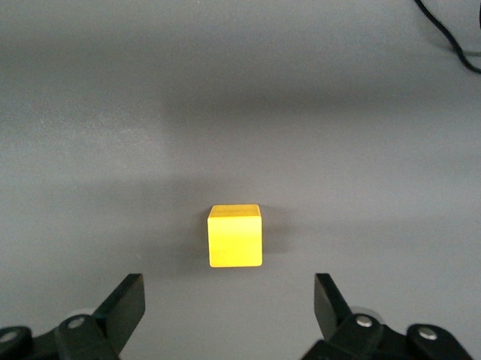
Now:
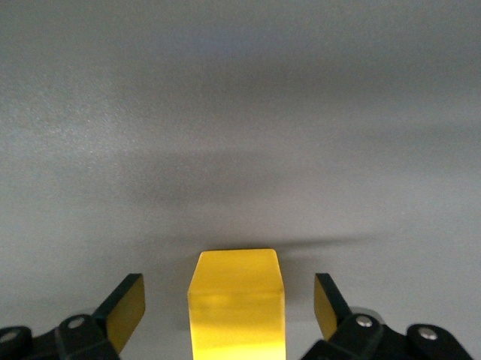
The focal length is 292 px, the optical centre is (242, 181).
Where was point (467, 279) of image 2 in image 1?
[375, 226]
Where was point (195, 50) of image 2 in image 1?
[211, 86]
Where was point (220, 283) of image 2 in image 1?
[224, 216]
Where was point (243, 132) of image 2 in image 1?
[239, 134]
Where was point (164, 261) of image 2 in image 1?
[188, 212]
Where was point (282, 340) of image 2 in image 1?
[258, 248]
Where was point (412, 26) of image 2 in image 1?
[335, 75]
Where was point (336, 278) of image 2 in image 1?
[295, 225]
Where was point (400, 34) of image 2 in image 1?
[328, 79]
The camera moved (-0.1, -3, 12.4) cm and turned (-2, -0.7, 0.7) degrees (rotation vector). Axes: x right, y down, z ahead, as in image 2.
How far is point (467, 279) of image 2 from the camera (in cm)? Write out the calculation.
Match in image 1: (375, 226)
Lens distortion: small
Without the rotation = (375, 226) rotated by (2, 0.7, -0.7) degrees = (379, 214)
Shift in x = 379 − 467 = -88 px
Pixels from centre = 379 − 242 = 137 px
Depth = (focal length × move right − pixels from centre × move ahead) / shift = (292 × (-0.1) − 137 × 12.4) / (-88) = (-29.2 − 1698.8) / (-88) = -1728 / (-88) = 19.6 cm
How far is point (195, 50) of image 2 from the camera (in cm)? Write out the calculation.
Match in image 1: (211, 86)
Lens distortion: small
Without the rotation = (211, 86) rotated by (2, 0.7, -0.7) degrees = (213, 75)
Shift in y = 75 − 50 = 25 px
Pixels from centre = 75 − 181 = -106 px
Depth = (focal length × move down − pixels from centre × move ahead) / shift = (292 × (-3) − (-106) × 12.4) / 25 = (-876 − (-1314.4)) / 25 = 438.4 / 25 = 17.5 cm
